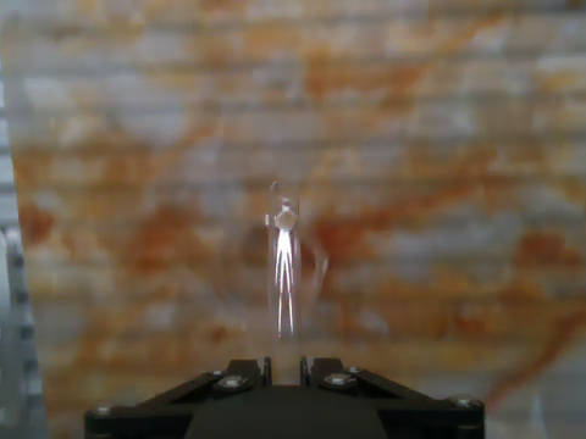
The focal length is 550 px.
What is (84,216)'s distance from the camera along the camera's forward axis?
56.8 cm

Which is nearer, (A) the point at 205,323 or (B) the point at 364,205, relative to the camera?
(B) the point at 364,205

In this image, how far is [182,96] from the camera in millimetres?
528

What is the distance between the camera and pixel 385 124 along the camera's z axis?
518 mm

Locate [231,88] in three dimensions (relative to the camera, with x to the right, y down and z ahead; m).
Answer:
(-0.058, -0.124, 0.521)

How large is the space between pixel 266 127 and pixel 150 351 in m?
0.28

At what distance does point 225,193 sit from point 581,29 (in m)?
0.36

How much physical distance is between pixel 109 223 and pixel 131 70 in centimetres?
15.6

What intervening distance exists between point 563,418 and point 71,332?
533 millimetres

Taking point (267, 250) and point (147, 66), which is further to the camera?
point (267, 250)

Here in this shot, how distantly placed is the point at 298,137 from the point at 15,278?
0.34 m

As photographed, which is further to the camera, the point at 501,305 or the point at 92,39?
the point at 501,305

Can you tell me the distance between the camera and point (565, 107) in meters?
0.50

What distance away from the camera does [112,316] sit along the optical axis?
59.6 centimetres

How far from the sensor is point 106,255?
577mm

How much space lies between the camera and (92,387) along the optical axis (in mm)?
622

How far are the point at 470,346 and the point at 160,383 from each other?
1.101 ft

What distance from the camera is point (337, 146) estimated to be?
0.53 meters

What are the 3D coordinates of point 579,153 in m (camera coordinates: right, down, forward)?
(0.264, -0.061, 0.511)

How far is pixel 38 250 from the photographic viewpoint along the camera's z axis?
22.92 inches

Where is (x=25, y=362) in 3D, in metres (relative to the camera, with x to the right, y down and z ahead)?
(-0.299, 0.160, 0.623)
